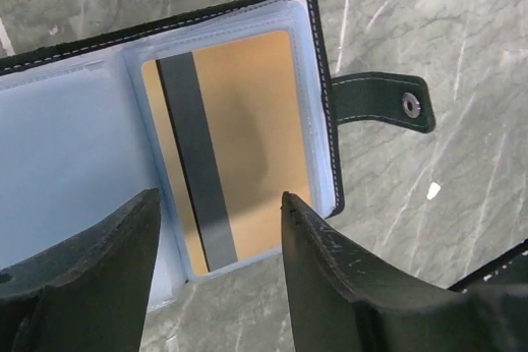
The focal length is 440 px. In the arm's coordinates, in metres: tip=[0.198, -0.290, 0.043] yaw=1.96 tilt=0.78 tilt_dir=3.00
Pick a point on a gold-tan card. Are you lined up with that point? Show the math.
Gold-tan card: at (222, 95)
Spot straight below the gripper: (203, 187)
Gap right in the image ≈ 0.006 m
Gap up in the image ≈ 0.034 m
Image right, in the arm's axes = (cos(yaw), sin(yaw)) = (cos(1.96), sin(1.96)) = (-0.379, 0.925)
Image up, in the arm's axes = (-sin(yaw), cos(yaw)) = (-0.925, -0.379)
Move = gap right × image right + gap up × image up = 0.006 × (-0.379, 0.925) + 0.034 × (-0.925, -0.379) = (-0.034, -0.007) m
Target = tip + move = (0.198, -0.290) + (-0.034, -0.007) = (0.164, -0.297) m
Length of the move = √((-0.034)² + (-0.007)²) = 0.035 m
Lined up (within 0.02 m)? 0.035 ≥ 0.02, so no
